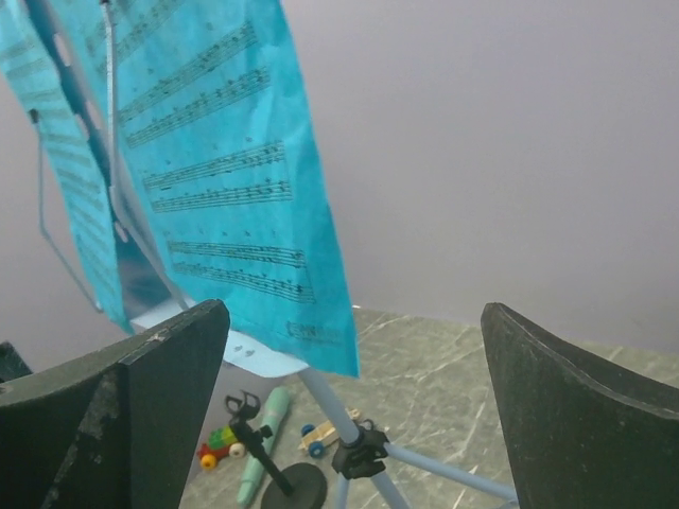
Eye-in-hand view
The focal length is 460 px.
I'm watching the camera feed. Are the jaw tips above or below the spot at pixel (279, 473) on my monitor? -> In the picture, the jaw tips are above the spot at pixel (279, 473).
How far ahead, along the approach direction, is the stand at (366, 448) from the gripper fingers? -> Around 6.8 cm to go.
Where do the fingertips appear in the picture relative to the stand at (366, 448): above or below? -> The fingertips appear above the stand at (366, 448) in the picture.
